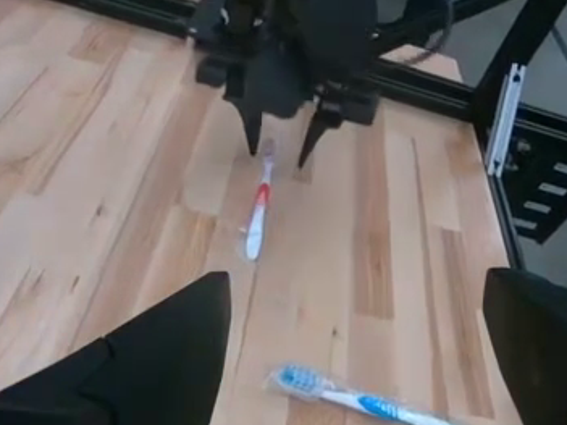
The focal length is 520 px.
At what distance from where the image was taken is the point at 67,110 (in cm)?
55.5

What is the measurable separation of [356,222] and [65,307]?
0.936 ft

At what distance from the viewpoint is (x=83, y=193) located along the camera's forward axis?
0.488 metres

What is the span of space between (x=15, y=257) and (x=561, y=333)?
432 millimetres

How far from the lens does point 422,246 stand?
0.549 metres

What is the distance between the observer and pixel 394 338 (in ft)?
1.516

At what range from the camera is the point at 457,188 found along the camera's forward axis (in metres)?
0.633

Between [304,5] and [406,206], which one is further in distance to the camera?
[406,206]

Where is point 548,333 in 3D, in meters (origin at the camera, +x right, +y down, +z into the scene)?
(0.043, 0.019, 0.082)

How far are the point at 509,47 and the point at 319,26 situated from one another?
1.274ft

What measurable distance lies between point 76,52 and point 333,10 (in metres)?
0.372

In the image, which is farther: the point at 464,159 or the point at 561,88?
the point at 561,88

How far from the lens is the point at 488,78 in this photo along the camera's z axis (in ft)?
2.294

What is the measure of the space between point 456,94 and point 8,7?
609mm

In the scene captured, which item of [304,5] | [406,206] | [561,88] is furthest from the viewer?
[561,88]

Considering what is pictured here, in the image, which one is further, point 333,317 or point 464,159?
point 464,159

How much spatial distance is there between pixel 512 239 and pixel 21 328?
496 millimetres

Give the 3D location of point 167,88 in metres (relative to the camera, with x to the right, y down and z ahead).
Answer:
(-0.137, -0.148, 0.623)

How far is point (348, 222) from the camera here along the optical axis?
0.546 meters

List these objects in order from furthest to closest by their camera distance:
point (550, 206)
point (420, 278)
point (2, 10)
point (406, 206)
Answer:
1. point (550, 206)
2. point (2, 10)
3. point (406, 206)
4. point (420, 278)

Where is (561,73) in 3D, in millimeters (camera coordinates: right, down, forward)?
(1698, -847, 3046)

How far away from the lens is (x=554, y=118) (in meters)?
0.767

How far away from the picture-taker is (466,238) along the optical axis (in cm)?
57.6
